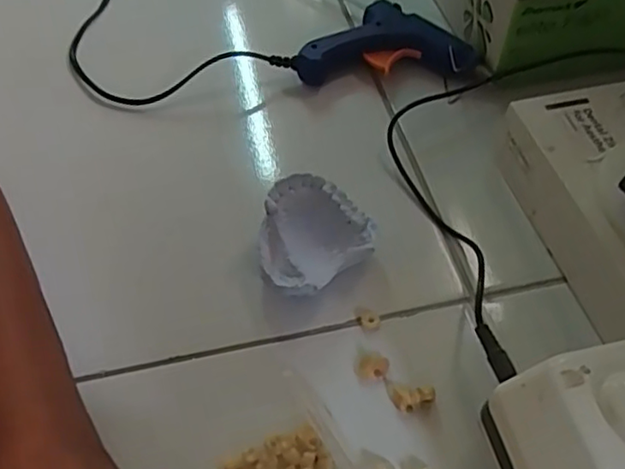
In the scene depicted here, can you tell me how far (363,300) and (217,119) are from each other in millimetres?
199

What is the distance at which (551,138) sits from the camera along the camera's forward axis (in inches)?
14.08

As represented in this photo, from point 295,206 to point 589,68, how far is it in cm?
23.8

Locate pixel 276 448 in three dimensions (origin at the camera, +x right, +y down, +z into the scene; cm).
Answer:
(-1.7, 9.9, 28.8)

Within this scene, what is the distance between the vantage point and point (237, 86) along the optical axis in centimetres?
45.1

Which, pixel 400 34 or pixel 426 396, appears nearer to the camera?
pixel 426 396

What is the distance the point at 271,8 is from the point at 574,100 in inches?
15.12

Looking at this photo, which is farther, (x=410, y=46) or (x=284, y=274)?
(x=410, y=46)

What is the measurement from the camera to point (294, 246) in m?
0.338

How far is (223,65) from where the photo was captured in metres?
0.439

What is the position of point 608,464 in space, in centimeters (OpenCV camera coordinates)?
(10.7, 8.3, 22.4)

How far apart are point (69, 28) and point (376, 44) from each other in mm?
252

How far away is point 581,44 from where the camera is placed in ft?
1.406

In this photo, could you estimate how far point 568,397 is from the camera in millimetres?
239

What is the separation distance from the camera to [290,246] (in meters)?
0.336

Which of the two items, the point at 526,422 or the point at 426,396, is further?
the point at 426,396

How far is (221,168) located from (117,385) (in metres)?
0.249

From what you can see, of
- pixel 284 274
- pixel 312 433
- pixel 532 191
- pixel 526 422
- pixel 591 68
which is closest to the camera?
pixel 526 422

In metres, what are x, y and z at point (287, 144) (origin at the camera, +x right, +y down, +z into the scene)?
(-0.019, -0.068, 0.468)

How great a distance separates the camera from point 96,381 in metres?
0.317

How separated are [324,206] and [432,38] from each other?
19.8cm

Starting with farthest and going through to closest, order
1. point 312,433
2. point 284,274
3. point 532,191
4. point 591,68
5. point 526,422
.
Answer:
point 591,68, point 532,191, point 284,274, point 312,433, point 526,422

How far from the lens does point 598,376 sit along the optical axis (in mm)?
243
